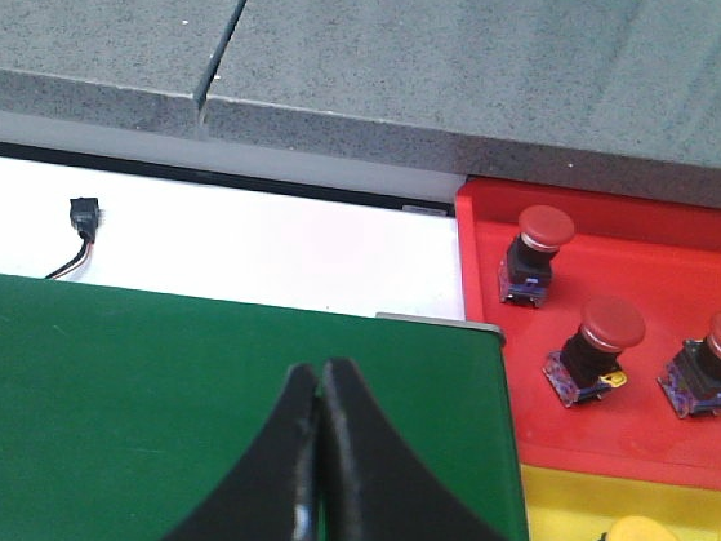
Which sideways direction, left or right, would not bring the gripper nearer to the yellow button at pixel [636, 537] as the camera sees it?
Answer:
left
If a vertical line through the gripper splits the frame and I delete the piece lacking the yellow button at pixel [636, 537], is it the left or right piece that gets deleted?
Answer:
left
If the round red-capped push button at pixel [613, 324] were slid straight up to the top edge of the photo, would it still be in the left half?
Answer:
no
